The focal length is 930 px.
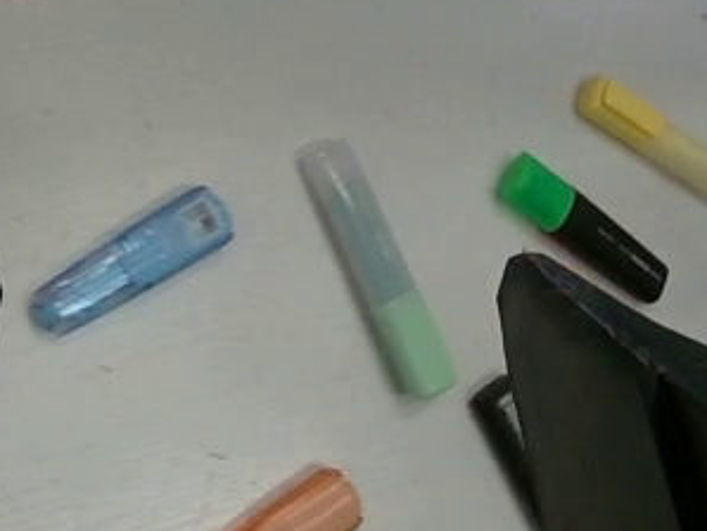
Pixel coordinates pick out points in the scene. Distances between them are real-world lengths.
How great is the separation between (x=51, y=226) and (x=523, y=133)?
239mm

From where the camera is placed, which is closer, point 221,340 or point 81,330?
point 81,330

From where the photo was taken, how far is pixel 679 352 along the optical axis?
104 mm

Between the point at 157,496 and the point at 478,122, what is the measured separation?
0.23 meters

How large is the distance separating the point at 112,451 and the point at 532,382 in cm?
25.5

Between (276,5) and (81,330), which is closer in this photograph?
(81,330)

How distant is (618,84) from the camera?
1.605 ft

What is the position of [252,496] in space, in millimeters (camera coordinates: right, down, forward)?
(-41, 92, 384)

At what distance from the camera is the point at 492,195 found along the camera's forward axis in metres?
0.46

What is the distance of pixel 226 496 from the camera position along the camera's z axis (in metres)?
0.38

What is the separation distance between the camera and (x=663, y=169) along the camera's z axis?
1.688 ft

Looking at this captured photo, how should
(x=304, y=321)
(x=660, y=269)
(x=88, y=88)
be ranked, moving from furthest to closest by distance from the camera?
1. (x=660, y=269)
2. (x=304, y=321)
3. (x=88, y=88)

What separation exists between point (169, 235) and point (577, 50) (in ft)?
0.83

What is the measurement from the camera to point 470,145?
45.5 centimetres

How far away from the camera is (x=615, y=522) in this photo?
0.349 ft

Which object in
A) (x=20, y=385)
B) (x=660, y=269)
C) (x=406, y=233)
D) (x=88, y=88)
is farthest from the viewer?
(x=660, y=269)

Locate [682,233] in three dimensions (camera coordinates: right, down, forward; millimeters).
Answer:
(176, -18, 516)

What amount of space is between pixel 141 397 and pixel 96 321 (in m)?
0.04

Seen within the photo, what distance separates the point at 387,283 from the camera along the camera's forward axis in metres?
0.41

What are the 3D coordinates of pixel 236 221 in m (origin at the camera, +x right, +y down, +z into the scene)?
(-0.050, -0.019, 0.391)

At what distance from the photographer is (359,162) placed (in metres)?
0.42

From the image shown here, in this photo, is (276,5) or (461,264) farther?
(461,264)

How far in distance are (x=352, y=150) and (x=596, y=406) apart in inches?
12.61
